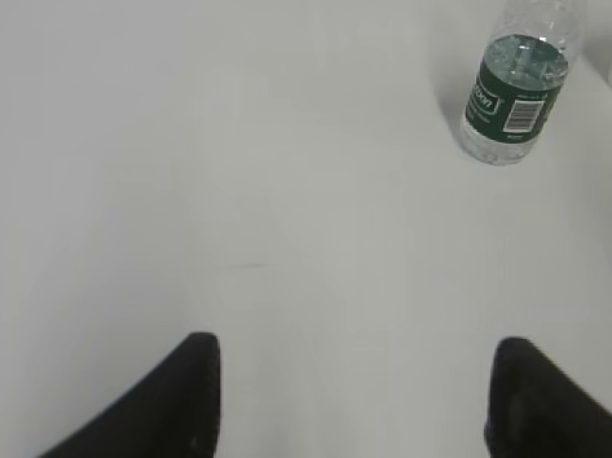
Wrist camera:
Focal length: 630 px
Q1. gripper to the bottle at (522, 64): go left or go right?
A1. Right.

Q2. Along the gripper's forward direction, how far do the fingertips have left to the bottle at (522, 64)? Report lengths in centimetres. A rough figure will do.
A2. 29 cm.

